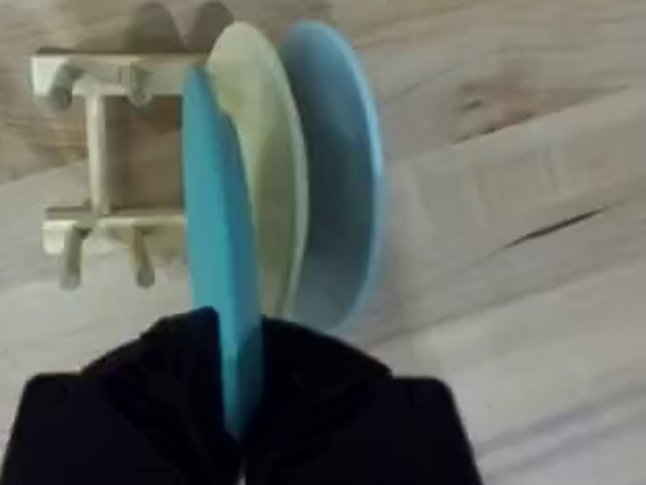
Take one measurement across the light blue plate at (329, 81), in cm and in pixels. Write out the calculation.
Actual size ~ 9.8 cm
Edge pixels: (328, 28), (342, 323)
Size in pixels = sqrt((342 - 328)**2 + (323 - 28)**2) = 295 px
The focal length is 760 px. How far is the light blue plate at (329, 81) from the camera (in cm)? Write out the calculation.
Depth = focal length * actual size / size in pixels = 760 * 9.8 / 295 = 25.2 cm
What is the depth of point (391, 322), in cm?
38.2
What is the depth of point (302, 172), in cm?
22.5
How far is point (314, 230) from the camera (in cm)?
26.2
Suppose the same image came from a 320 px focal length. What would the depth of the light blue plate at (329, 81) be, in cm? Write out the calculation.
Depth = focal length * actual size / size in pixels = 320 * 9.8 / 295 = 10.6 cm
